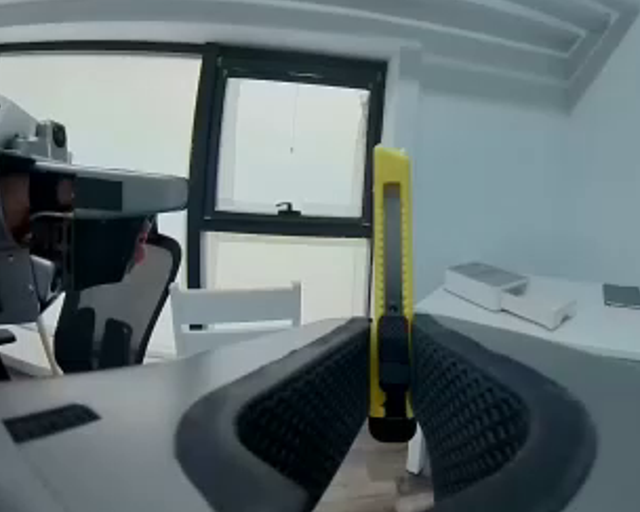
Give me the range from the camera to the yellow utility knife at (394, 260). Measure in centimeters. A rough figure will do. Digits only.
11
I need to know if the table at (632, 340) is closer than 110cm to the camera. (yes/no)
yes
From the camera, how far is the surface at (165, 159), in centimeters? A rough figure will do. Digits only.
157
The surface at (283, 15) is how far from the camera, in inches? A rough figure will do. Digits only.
45
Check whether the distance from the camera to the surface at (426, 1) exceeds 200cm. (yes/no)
no
